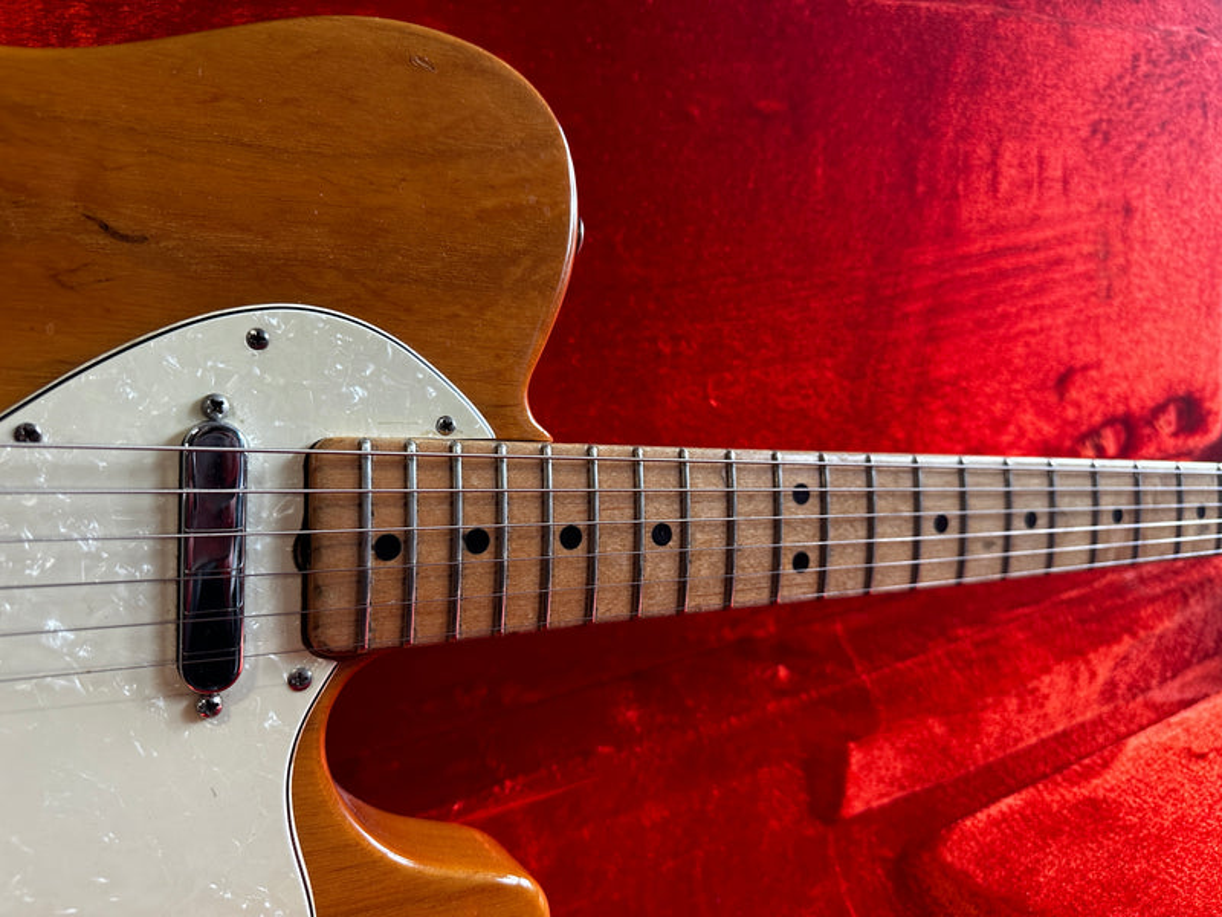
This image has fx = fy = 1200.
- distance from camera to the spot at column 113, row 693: 29.9 cm
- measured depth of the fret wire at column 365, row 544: 31.9 cm
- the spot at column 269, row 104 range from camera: 31.9 cm
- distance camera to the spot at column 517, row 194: 34.0 cm
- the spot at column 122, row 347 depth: 30.5 cm
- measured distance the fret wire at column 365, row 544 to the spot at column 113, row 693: 7.1 cm
